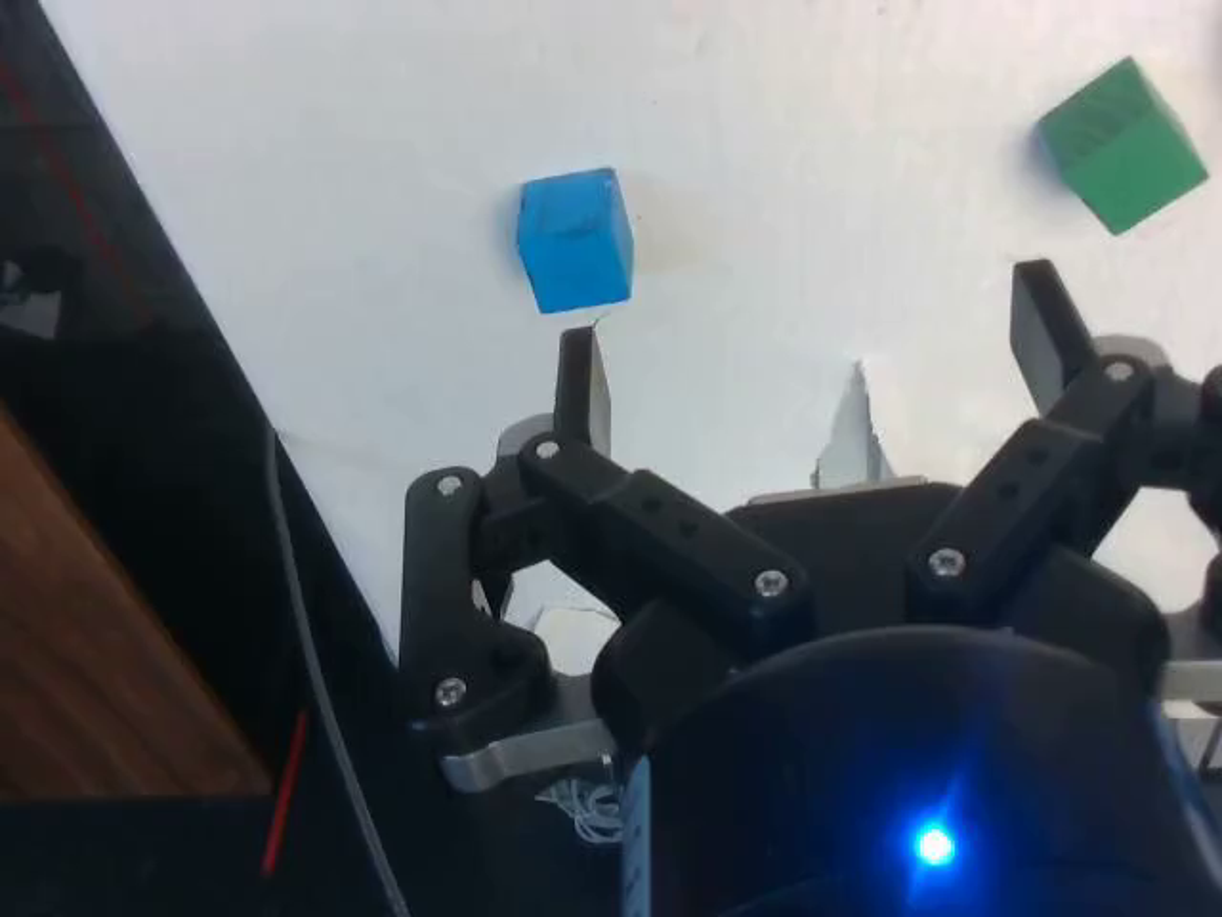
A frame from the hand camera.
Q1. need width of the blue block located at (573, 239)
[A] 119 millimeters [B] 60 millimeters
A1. B

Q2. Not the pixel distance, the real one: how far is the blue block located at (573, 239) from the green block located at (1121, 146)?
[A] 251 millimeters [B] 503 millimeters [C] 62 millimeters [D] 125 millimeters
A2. A

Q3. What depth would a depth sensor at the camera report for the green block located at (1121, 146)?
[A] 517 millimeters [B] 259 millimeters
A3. A

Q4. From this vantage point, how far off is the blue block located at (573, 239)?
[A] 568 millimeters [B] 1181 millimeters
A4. A

